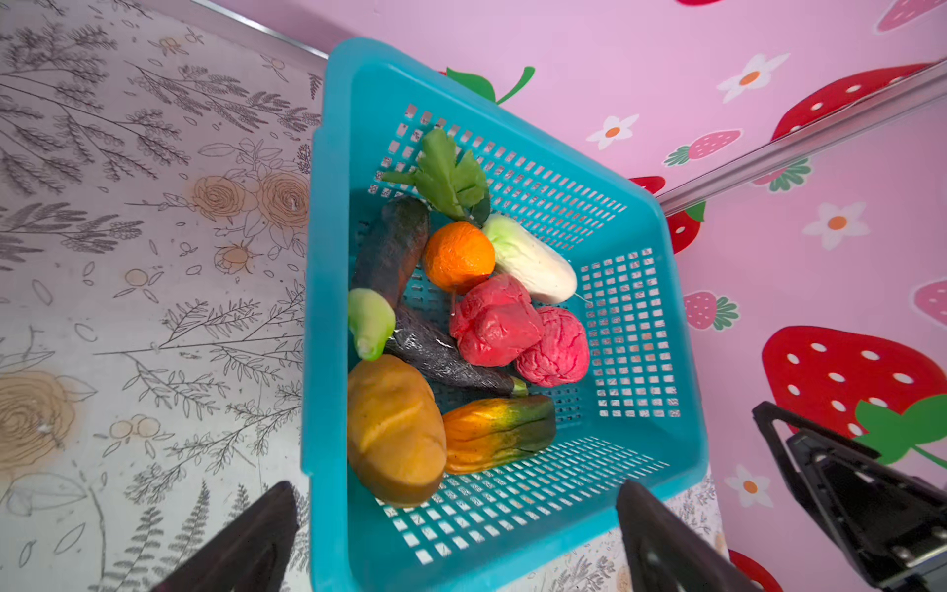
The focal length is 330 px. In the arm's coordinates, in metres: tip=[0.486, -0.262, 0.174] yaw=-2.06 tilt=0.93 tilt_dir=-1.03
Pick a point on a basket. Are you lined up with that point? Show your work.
Basket: at (504, 519)
Spot straight below the gripper: (319, 456)
Error right in the image ≈ 0.087 m
Error up in the image ≈ -0.032 m
Image right, in the arm's axes = (cos(yaw), sin(yaw)) = (cos(-2.06), sin(-2.06)) = (-0.470, -0.883)
Image up, in the arm's axes = (-sin(yaw), cos(yaw)) = (0.883, -0.470)
Move = error right * image right + error up * image up = 0.087 * (-0.470, -0.883) + (-0.032) * (0.883, -0.470) = (-0.069, -0.062) m
Target = tip + move = (0.486, -0.262) + (-0.069, -0.062) = (0.417, -0.324) m
Distance to move = sqrt((-0.069)^2 + (-0.062)^2) = 0.093 m
Lined up (within 0.02 m)? 0.093 >= 0.02, so no
